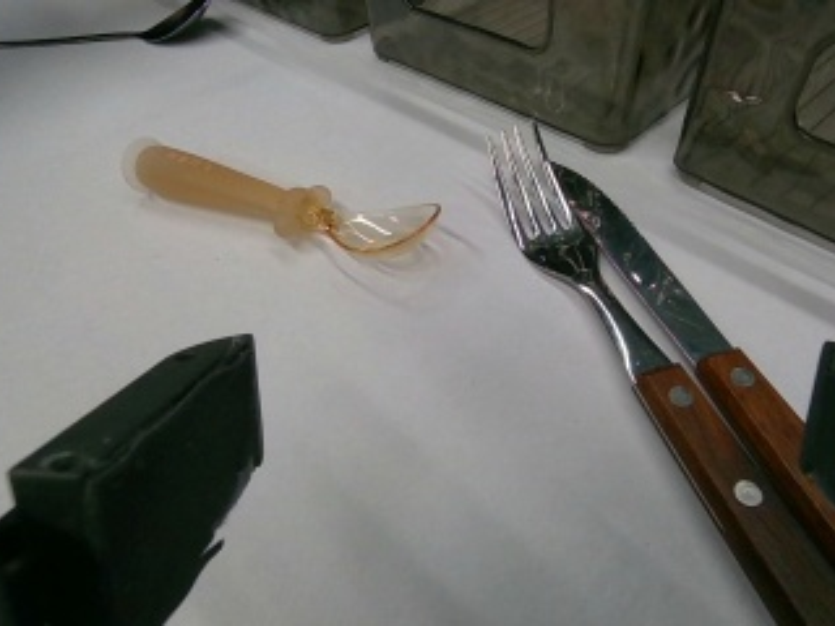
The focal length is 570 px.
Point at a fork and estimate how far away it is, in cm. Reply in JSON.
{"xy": [804, 593], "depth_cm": 10.9}
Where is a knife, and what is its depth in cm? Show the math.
Position in the image: (765, 423)
Opposite edges: (722, 410), (764, 379)
Size in pixels = √((764 − 722)² + (410 − 379)²) = 52 px
True size ≈ 1.3 cm
Depth = focal length × true size / size in pixels = 570 × 1.3 / 52 = 14.2 cm
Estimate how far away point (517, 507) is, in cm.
13.1
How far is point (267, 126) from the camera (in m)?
0.251
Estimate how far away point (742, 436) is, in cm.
13.6
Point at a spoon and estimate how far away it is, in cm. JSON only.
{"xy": [170, 173], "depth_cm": 20.8}
